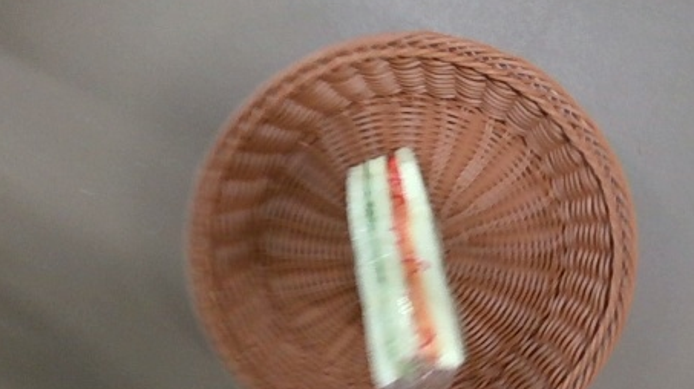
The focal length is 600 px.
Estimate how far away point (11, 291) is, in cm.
46.2
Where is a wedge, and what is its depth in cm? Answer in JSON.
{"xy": [405, 274], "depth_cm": 34.7}
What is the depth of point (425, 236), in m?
0.362
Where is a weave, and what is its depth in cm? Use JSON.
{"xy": [553, 242], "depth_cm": 42.5}
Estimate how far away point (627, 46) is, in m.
0.402
